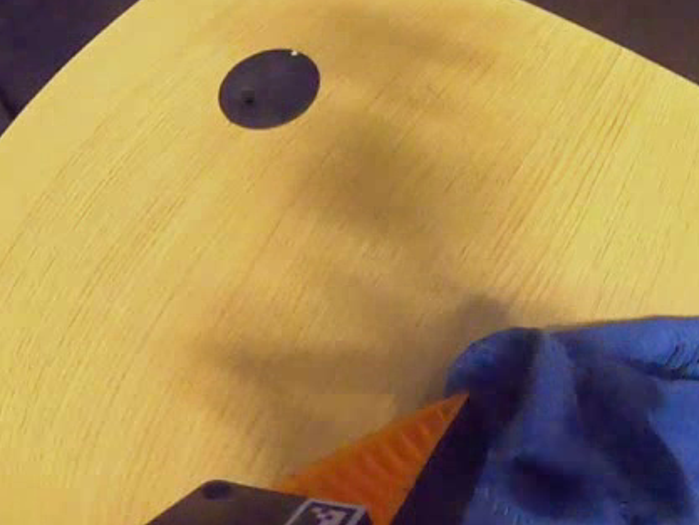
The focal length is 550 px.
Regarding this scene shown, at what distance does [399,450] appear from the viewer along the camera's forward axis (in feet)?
0.422

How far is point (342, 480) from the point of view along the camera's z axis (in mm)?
115

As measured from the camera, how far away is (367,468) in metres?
0.120

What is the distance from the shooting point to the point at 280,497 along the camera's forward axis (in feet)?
0.333
